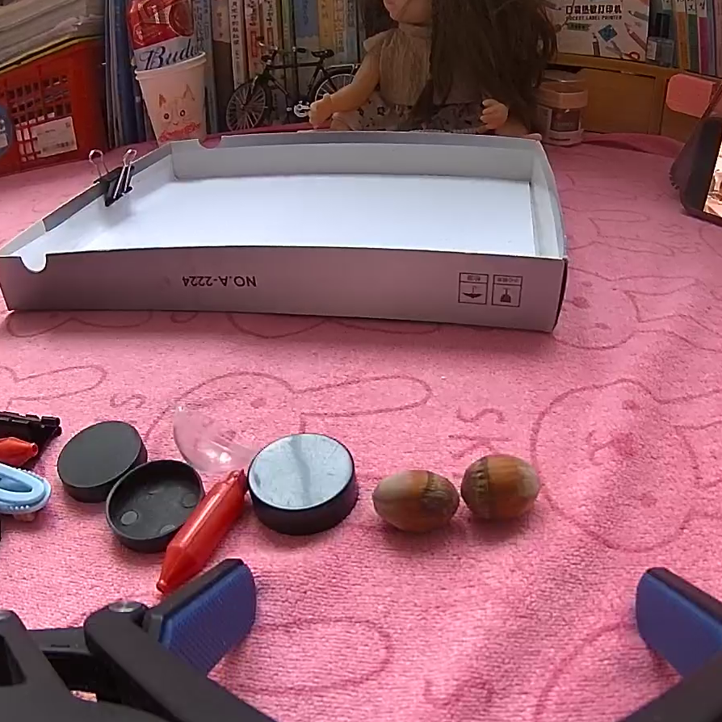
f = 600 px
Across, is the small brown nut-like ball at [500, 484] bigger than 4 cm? nope
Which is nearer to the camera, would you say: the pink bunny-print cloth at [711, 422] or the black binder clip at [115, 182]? the pink bunny-print cloth
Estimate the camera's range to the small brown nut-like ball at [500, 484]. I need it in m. about 0.171 m
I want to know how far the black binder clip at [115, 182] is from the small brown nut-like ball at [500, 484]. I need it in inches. about 14.3 in
